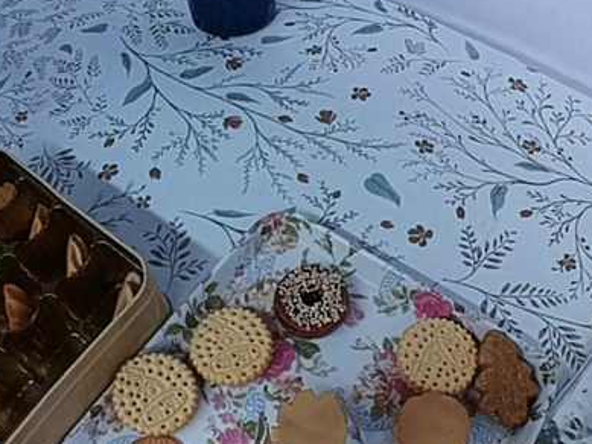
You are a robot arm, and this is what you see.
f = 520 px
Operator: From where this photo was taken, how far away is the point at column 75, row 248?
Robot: 292 mm
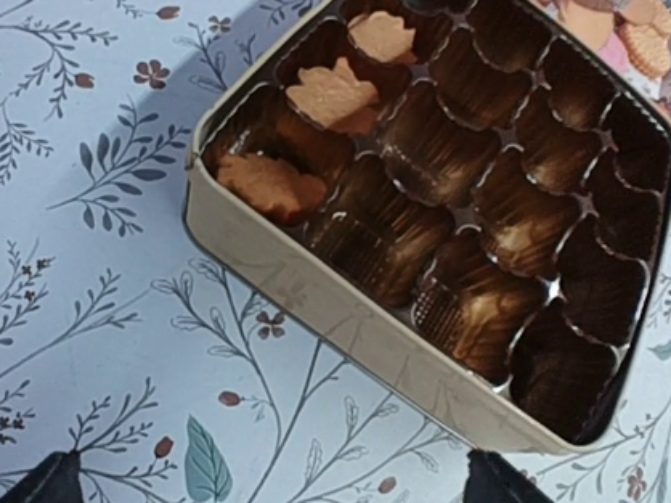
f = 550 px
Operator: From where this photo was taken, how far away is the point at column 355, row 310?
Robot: 174 mm
